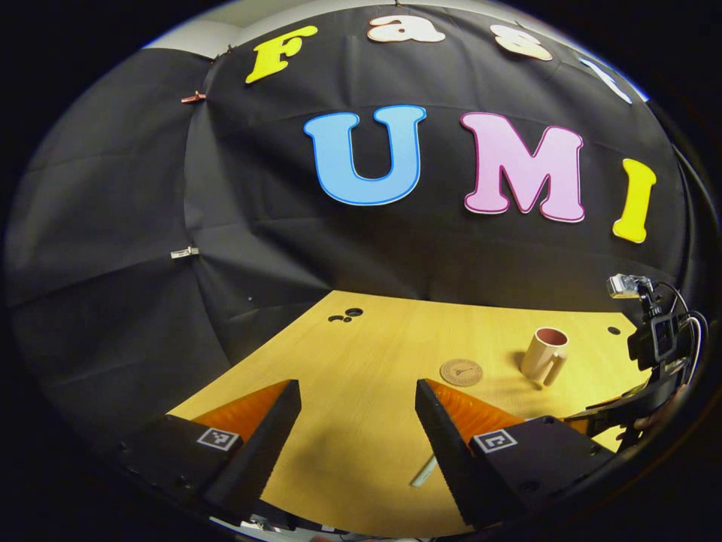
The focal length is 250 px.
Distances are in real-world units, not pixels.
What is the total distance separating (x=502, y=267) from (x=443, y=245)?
0.194 m

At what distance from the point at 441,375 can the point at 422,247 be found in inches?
15.27

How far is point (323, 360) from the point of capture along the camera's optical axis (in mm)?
474

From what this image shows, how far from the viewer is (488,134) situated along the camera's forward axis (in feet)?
1.473

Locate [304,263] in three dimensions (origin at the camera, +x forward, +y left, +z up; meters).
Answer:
(0.764, 0.181, 0.030)

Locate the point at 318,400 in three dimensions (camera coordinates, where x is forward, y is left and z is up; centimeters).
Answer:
(35.9, 7.4, -25.6)

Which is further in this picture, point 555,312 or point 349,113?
point 555,312

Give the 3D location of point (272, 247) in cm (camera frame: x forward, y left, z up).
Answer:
(73.7, 28.4, 8.8)

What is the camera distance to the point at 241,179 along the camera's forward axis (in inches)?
26.07

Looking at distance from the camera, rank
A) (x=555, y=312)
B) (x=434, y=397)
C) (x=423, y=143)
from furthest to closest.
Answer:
(x=555, y=312) > (x=423, y=143) > (x=434, y=397)

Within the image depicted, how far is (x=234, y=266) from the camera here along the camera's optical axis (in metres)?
0.701

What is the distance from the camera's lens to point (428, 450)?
24.4 centimetres

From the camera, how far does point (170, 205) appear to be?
21.99 inches

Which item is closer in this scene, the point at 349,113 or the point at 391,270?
the point at 349,113

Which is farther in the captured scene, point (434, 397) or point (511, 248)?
point (511, 248)

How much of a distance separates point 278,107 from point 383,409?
913mm

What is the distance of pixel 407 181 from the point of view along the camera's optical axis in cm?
55.8

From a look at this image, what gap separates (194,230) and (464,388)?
87.2cm

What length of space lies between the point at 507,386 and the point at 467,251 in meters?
0.412

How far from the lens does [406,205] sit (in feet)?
1.972

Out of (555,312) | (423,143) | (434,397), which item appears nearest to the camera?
(434,397)

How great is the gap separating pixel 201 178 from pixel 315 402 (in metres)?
0.805

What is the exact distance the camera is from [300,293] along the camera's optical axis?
0.796 m
